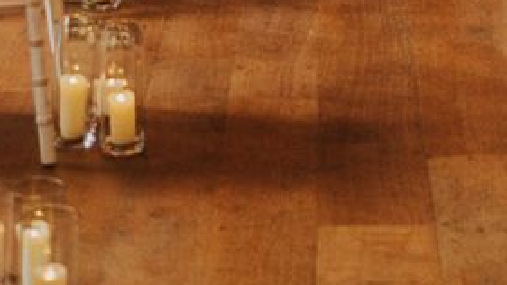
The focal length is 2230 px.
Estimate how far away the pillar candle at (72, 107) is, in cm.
507.8
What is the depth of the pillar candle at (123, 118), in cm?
500.8
